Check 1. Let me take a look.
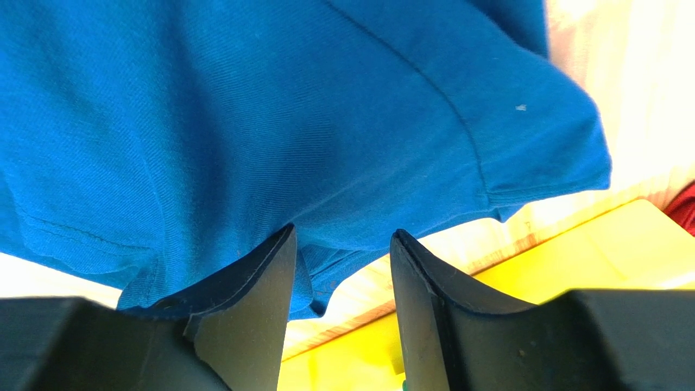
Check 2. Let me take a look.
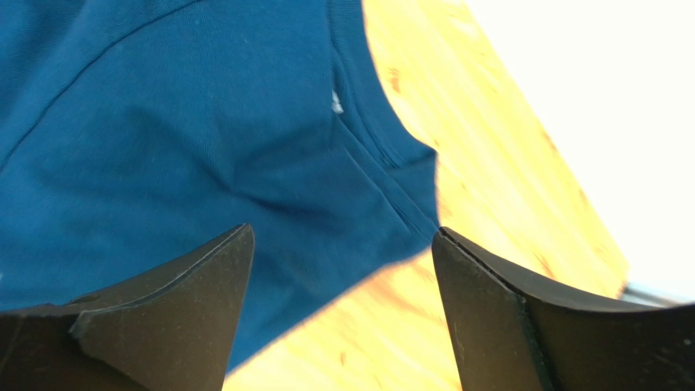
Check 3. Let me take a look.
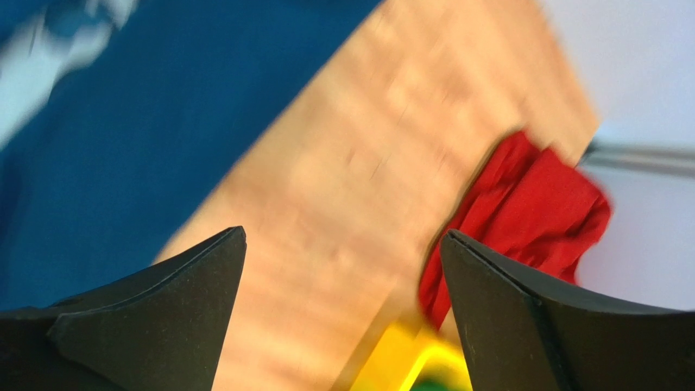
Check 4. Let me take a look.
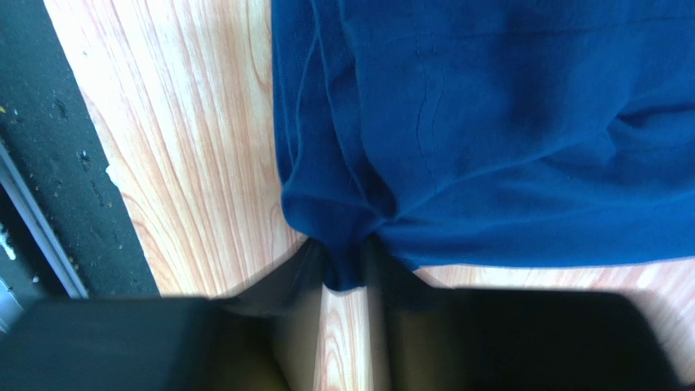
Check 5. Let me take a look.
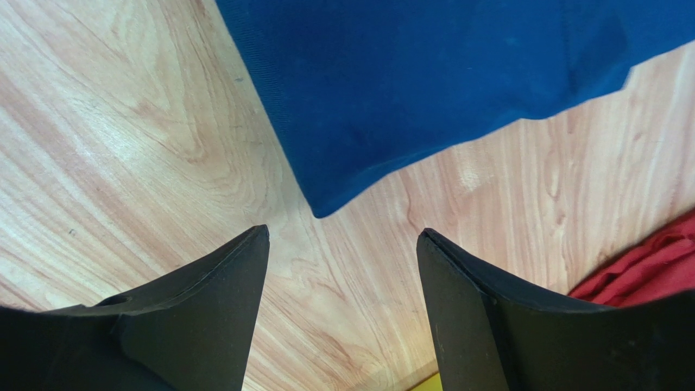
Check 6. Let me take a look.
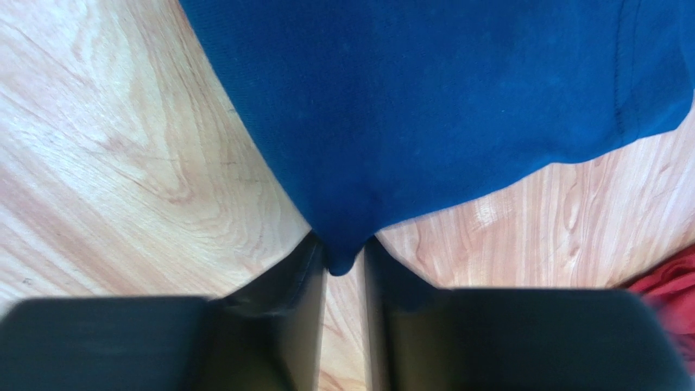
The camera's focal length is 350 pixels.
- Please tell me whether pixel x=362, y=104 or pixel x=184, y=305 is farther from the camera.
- Pixel x=362, y=104.
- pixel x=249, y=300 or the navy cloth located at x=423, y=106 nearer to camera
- Pixel x=249, y=300.
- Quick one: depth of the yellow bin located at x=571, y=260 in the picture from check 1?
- 9.9in.
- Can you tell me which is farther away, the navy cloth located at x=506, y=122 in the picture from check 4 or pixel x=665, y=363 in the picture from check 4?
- The navy cloth located at x=506, y=122 in the picture from check 4.
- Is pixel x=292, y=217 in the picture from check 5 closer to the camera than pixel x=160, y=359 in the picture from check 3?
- No.
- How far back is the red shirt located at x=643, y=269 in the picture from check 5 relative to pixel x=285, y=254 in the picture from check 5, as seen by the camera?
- 5.9in.
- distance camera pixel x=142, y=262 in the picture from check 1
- 6.7in.
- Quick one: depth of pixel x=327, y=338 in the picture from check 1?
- 12.5in.
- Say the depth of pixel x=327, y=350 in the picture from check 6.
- 8.5in.
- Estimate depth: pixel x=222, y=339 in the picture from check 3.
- 4.9in.
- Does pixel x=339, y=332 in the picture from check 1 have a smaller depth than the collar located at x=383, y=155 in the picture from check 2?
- No.
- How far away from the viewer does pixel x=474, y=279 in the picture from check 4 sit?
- 7.6in.
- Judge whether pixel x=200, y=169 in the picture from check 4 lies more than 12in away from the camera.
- No.
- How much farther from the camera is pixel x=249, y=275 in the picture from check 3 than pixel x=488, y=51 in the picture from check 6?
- 5.5in.
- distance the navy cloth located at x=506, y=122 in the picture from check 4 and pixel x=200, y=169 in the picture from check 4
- 4.4in.
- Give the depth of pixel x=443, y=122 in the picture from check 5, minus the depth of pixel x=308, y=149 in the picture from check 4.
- 1.6in.
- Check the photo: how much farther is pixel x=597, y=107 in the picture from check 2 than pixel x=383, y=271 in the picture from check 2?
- 3.5in.
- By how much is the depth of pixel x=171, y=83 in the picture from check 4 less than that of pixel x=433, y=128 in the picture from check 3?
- 8.9in.
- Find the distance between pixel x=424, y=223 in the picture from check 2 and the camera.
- 10.3in.
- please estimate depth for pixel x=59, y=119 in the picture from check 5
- 5.1in.
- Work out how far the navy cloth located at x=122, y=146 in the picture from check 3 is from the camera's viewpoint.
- 8.3in.
